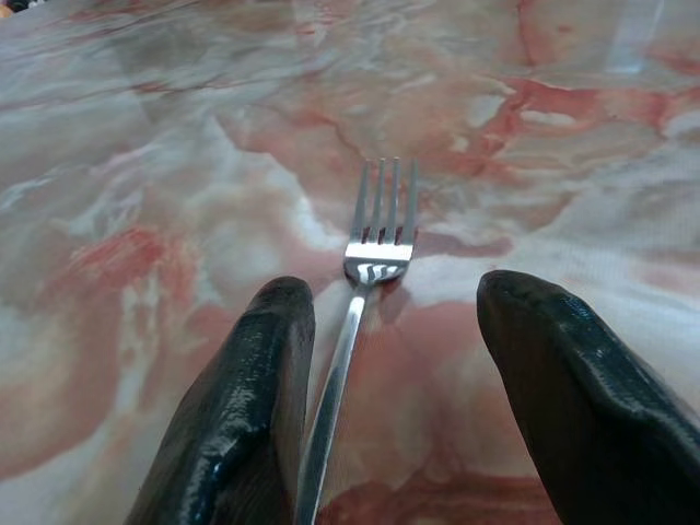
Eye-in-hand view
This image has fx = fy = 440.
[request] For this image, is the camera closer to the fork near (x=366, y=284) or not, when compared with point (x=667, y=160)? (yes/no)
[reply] yes
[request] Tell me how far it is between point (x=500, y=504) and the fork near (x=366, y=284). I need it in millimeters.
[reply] Roughly 74 millimeters.
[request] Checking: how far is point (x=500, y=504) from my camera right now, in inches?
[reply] 3.8 inches.
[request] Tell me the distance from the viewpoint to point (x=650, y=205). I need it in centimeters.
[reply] Roughly 15.7 centimeters.
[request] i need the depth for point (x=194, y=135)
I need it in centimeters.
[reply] 25.8 centimeters.
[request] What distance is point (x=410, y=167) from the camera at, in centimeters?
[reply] 19.7 centimeters from the camera.
